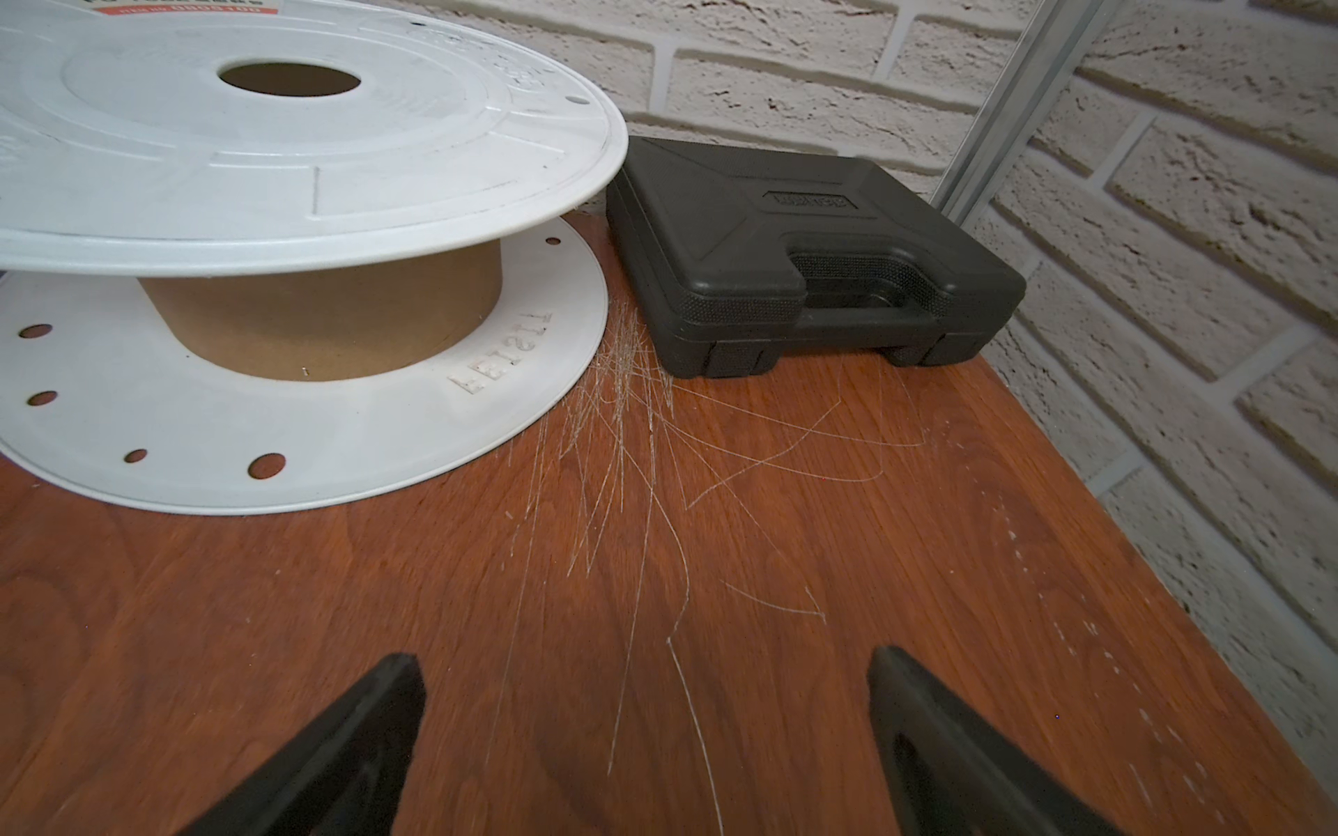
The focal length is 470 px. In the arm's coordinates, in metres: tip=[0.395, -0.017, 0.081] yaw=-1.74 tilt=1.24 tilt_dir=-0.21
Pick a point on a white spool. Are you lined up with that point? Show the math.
White spool: pixel (164, 172)
Going straight down, the gripper lands at: (622, 756)
Offset right in the image ~ -0.151 m
Offset up in the image ~ 0.113 m
Image right, in the arm's axes = (cos(yaw), sin(yaw)) = (cos(-1.74), sin(-1.74)) = (-0.168, -0.986)
Image up, in the arm's axes = (-sin(yaw), cos(yaw)) = (0.986, -0.168)
Move = offset right * image right + offset up * image up = -0.151 * (-0.168, -0.986) + 0.113 * (0.986, -0.168) = (0.137, 0.130) m
Goal = tip + move = (0.395, -0.017) + (0.137, 0.130) = (0.532, 0.113) m
Distance to move = sqrt(0.137**2 + 0.130**2) = 0.189 m
Lined up (within 0.02 m)? 0.189 >= 0.02, so no
